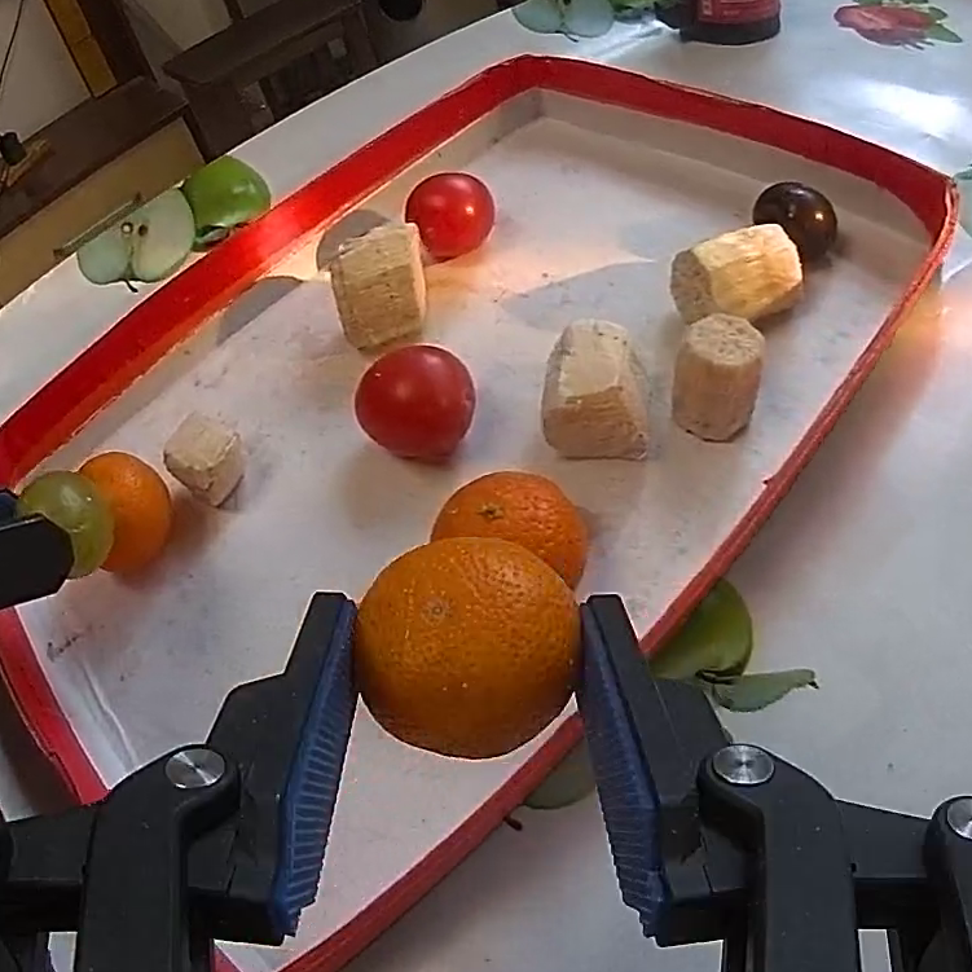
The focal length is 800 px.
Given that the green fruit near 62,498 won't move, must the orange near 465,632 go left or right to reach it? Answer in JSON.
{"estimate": "left"}
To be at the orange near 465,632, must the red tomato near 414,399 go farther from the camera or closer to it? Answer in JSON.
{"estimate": "closer"}
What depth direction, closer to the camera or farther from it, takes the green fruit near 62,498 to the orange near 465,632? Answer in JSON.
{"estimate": "closer"}
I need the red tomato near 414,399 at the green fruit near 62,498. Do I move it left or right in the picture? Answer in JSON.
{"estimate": "left"}
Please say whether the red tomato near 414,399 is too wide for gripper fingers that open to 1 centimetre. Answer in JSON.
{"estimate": true}
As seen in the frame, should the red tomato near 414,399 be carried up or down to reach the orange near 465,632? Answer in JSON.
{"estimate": "down"}
